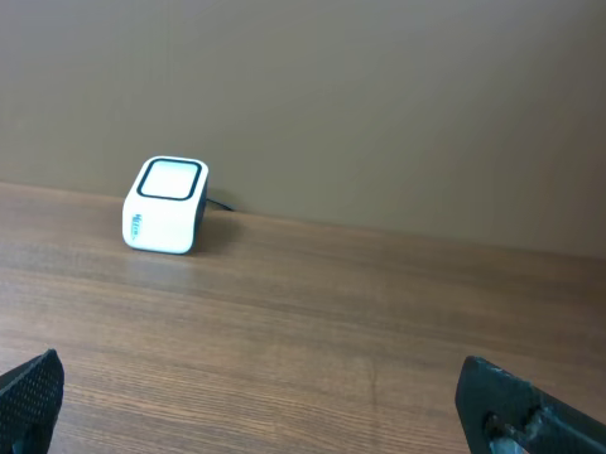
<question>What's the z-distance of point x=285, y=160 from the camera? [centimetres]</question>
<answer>60.2 centimetres.</answer>
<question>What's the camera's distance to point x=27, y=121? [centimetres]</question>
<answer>58.3 centimetres.</answer>
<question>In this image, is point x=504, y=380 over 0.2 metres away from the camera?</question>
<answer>No.</answer>
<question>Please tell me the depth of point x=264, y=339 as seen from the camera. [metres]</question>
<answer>0.379 metres.</answer>
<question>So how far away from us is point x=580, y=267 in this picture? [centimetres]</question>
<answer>61.8 centimetres.</answer>
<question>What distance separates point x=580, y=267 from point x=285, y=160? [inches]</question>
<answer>17.4 inches.</answer>
